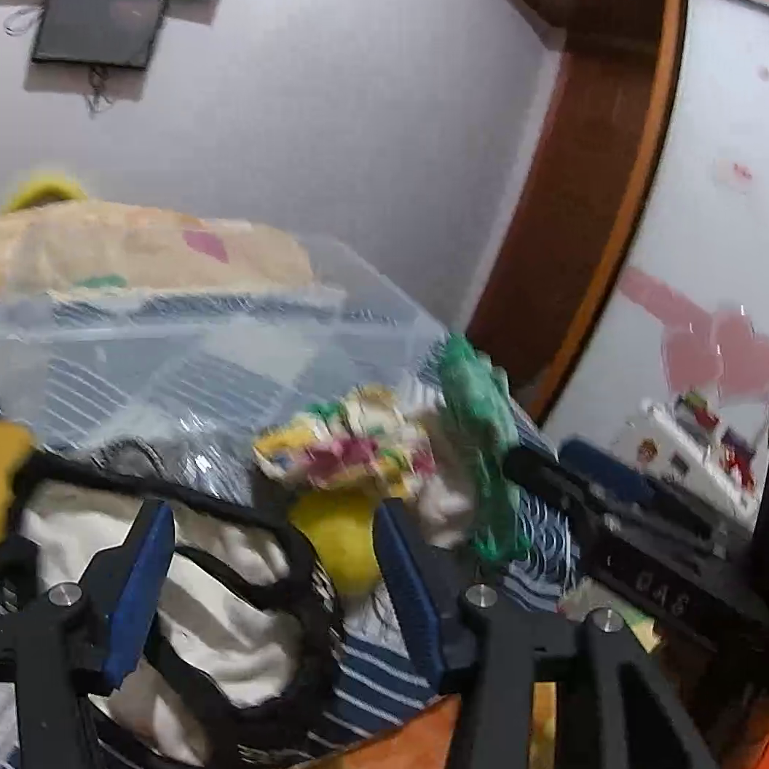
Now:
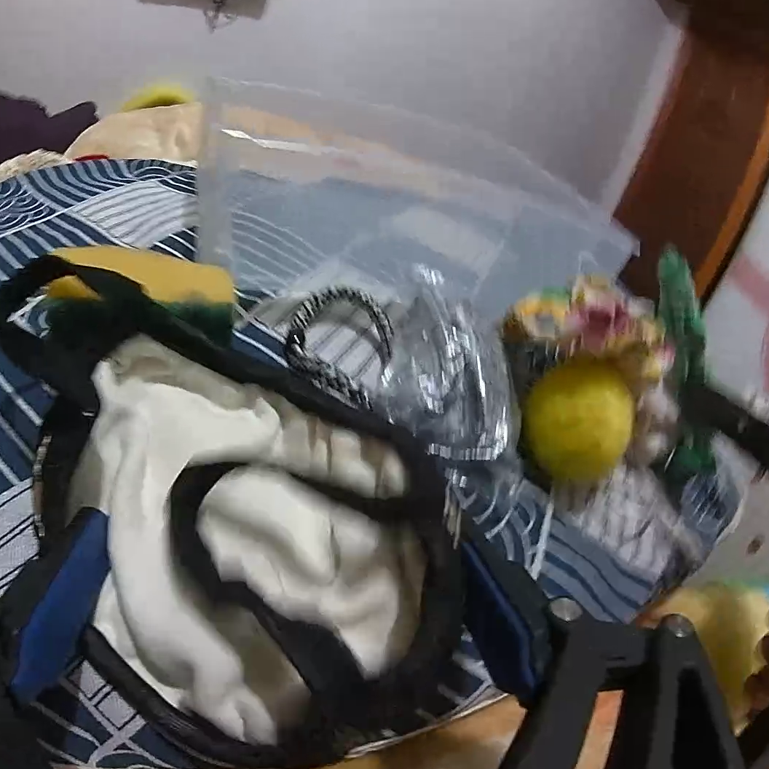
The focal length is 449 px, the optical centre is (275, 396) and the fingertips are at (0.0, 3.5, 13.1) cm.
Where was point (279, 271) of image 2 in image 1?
[83, 421]
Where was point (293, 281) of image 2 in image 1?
[95, 430]
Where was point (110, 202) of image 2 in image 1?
out of view
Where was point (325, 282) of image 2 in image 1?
[117, 432]
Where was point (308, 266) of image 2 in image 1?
[110, 411]
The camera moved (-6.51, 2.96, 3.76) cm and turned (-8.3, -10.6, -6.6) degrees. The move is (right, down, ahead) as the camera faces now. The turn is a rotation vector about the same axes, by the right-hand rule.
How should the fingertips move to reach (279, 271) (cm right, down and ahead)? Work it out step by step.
In image 1: (83, 421)
Lens distortion: too large to triangulate
Depth by eye: about 19.1 cm
Right of the camera: about 0.1 cm
Down from the camera: about -5.5 cm
From the fingertips = (right, down, depth) - fingertips = (0.1, -5.5, 19.1) - (0.0, 3.5, 13.1) = (0.1, -9.0, 6.0) cm
Is that point where the fingertips would close? no
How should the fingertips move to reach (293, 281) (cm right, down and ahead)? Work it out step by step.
In image 1: (95, 430)
Lens distortion: too large to triangulate
Depth by eye: about 19.7 cm
Right of the camera: about 0.8 cm
Down from the camera: about -5.2 cm
From the fingertips = (right, down, depth) - fingertips = (0.8, -5.2, 19.7) - (0.0, 3.5, 13.1) = (0.8, -8.7, 6.6) cm
Is that point where the fingertips would close? no
